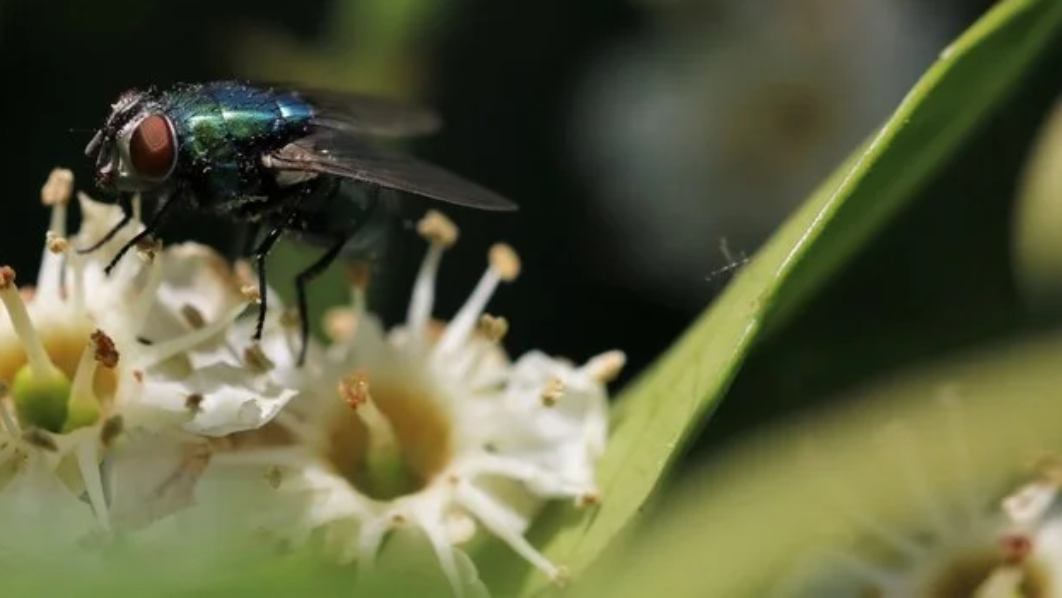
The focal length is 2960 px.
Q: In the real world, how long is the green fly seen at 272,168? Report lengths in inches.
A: 0.4 in
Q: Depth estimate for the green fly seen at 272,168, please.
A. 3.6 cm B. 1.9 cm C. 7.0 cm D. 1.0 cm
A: C. 7.0 cm
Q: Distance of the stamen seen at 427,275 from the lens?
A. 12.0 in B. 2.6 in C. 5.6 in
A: B. 2.6 in
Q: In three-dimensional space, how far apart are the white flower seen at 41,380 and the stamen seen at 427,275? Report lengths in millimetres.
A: 10 mm
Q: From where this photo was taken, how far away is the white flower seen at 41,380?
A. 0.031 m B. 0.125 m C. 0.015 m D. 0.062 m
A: D. 0.062 m
